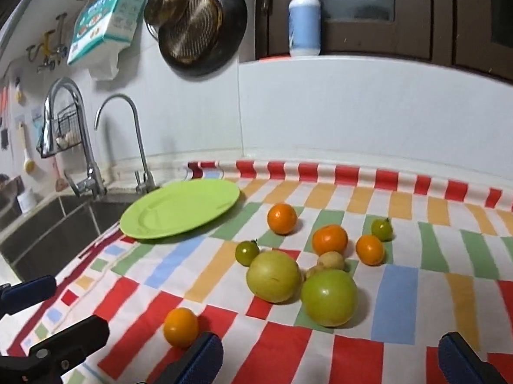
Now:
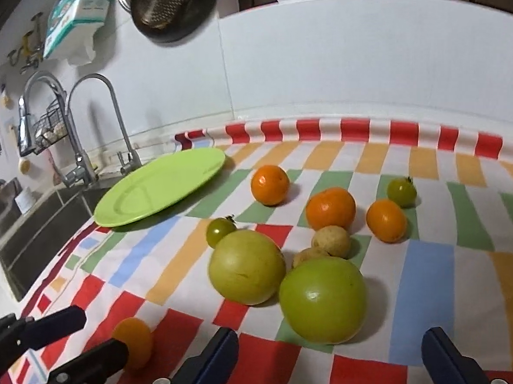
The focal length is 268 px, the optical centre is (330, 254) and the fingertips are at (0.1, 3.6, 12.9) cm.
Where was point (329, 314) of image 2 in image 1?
[335, 305]
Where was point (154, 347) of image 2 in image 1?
[199, 331]
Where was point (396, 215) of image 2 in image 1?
[377, 246]
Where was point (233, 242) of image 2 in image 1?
[267, 257]
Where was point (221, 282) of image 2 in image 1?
[259, 283]
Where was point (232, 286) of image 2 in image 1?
[267, 286]
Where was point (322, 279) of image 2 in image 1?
[331, 281]
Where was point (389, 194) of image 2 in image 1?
[373, 230]
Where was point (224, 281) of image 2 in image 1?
[261, 283]
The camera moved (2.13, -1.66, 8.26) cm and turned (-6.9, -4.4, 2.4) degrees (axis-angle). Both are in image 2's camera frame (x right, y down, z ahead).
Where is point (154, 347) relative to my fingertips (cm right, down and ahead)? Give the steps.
In image 1: (199, 331)
Lens distortion: too large to triangulate
Estimated depth ≈ 15.1 cm
Right of the camera ≈ -12.4 cm
Down from the camera ≈ 6.6 cm
Offset = (right, down, depth) - fingertips = (-12.4, 6.6, 15.1) - (0.1, 3.6, 12.9) = (-12.5, 3.0, 2.2) cm
Between the fingers? no
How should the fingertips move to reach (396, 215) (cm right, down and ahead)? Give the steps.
In image 1: (377, 246)
Lens distortion: small
With the camera's turn undone = (377, 246) rotated by (6.9, 4.4, -2.4) degrees = (398, 211)
Disparity in y = 211 - 215 = -4 px, too small to triangulate
Estimated depth ≈ 20.1 cm
Right of the camera ≈ 5.1 cm
Down from the camera ≈ -3.0 cm
Offset = (right, down, depth) - fingertips = (5.1, -3.0, 20.1) - (0.1, 3.6, 12.9) = (5.0, -6.6, 7.2) cm
Between the fingers? no
